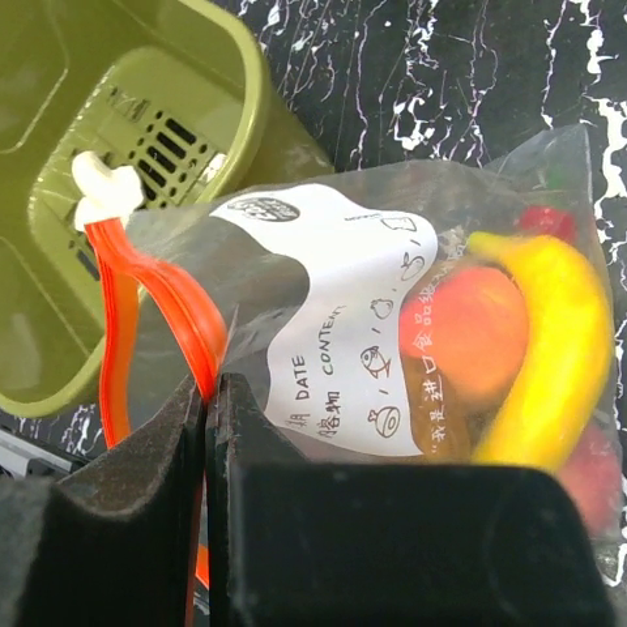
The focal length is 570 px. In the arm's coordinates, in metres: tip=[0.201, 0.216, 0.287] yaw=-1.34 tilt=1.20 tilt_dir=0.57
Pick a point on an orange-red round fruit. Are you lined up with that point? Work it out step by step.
Orange-red round fruit: at (465, 329)
Spot straight below the gripper: (502, 409)
Error right in the image ≈ 0.026 m (measured in the arm's xy plane; from this camera angle, the point appears left of the landing spot)
Error up in the image ≈ 0.030 m
Image right, in the arm's axes = (cos(yaw), sin(yaw)) = (cos(-1.34), sin(-1.34)) = (0.229, -0.973)
Image up, in the arm's axes = (-sin(yaw), cos(yaw)) = (0.973, 0.229)
Move = error right × image right + error up × image up = 0.026 × (0.229, -0.973) + 0.030 × (0.973, 0.229) = (0.035, -0.018) m
New position = tip + move = (0.201, 0.216) + (0.035, -0.018) = (0.236, 0.198) m
Distance to move = √(0.035² + (-0.018)²) = 0.039 m
Lined up (within 0.02 m)? 0.039 ≥ 0.02, so no
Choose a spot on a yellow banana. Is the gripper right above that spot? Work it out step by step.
Yellow banana: at (530, 438)
Spot straight below the gripper: (502, 409)
Error right in the image ≈ 0.040 m
Error up in the image ≈ -0.015 m
Image right, in the arm's axes = (cos(yaw), sin(yaw)) = (cos(-1.34), sin(-1.34)) = (0.229, -0.973)
Image up, in the arm's axes = (-sin(yaw), cos(yaw)) = (0.973, 0.229)
Move = error right × image right + error up × image up = 0.040 × (0.229, -0.973) + (-0.015) × (0.973, 0.229) = (-0.005, -0.042) m
New position = tip + move = (0.201, 0.216) + (-0.005, -0.042) = (0.196, 0.174) m
Distance to move = √((-0.005)² + (-0.042)²) = 0.042 m
Lined up (within 0.02 m)? 0.042 ≥ 0.02, so no
